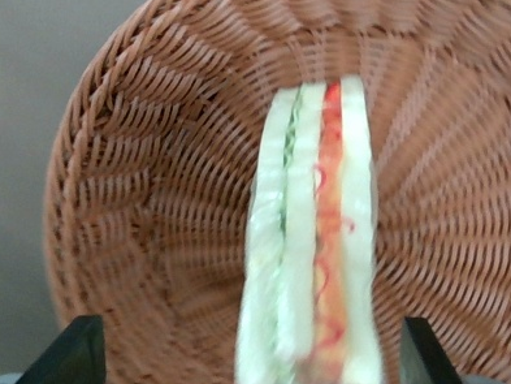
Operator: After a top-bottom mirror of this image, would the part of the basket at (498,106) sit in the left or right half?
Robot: Right
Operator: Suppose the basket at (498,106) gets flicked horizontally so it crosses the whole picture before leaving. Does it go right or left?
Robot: Left
